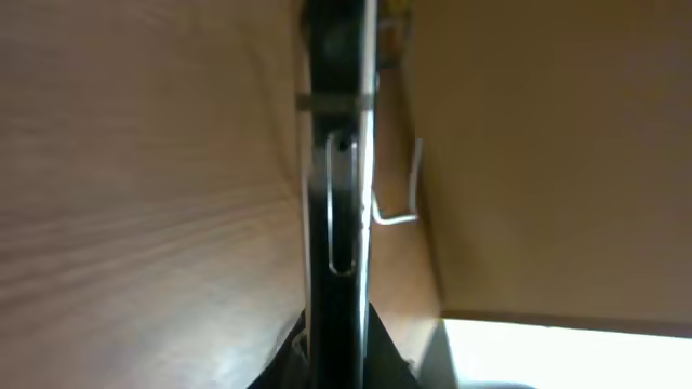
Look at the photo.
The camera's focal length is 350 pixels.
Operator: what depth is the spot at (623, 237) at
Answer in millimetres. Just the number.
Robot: 697
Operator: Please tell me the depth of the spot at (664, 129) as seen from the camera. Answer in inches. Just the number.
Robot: 25.2
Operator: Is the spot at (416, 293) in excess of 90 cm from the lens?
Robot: No.
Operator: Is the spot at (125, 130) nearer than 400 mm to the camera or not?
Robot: Yes.
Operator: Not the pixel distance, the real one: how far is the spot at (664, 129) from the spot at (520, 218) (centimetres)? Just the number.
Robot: 29.9
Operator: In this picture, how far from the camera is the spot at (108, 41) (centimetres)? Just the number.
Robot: 23.4
